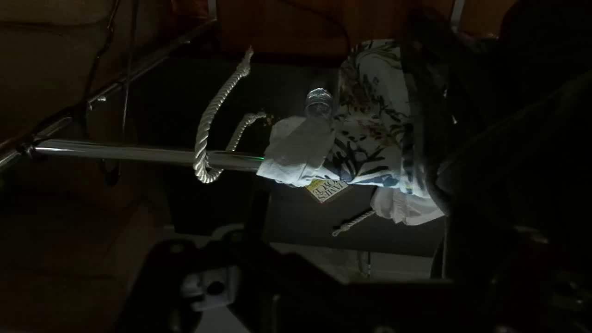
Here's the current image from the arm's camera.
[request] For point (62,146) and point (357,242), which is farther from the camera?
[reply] Point (357,242).
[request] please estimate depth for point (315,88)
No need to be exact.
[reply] About 76 centimetres.
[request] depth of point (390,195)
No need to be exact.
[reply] About 86 centimetres.
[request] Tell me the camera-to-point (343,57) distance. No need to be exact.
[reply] About 115 centimetres.
